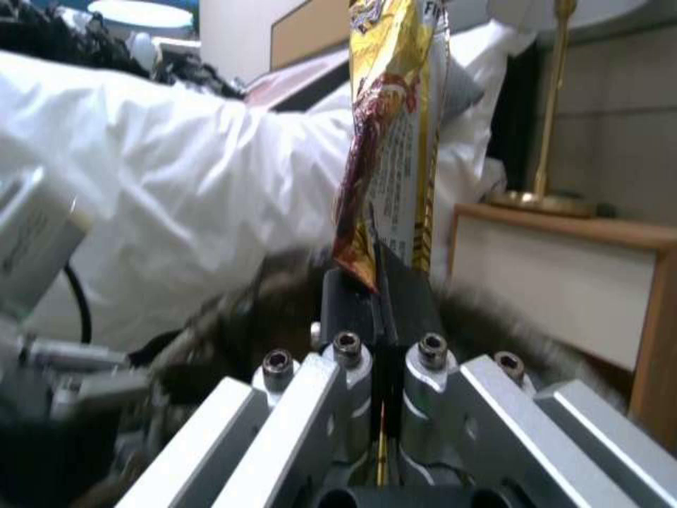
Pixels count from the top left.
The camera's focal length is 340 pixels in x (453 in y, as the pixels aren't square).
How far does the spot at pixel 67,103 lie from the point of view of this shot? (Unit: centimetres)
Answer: 40.3 centimeters
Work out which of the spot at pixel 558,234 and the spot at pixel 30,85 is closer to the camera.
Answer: the spot at pixel 30,85
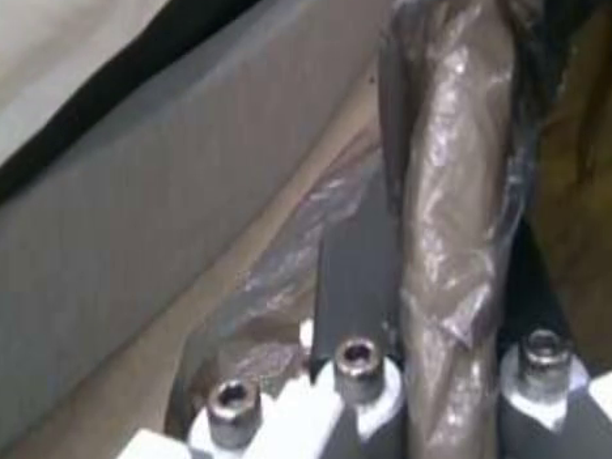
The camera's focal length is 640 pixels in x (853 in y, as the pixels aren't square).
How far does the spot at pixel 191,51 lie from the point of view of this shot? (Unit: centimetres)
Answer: 73.4 centimeters
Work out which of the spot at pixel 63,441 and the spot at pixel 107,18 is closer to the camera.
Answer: the spot at pixel 107,18
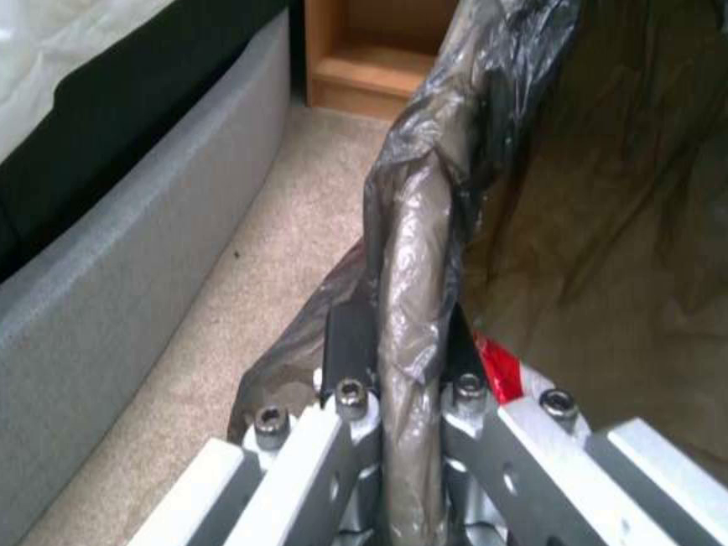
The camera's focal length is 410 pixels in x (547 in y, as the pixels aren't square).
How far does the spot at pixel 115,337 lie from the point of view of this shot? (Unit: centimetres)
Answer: 49.6 centimeters
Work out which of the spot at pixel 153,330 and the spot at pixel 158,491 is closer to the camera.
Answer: the spot at pixel 158,491
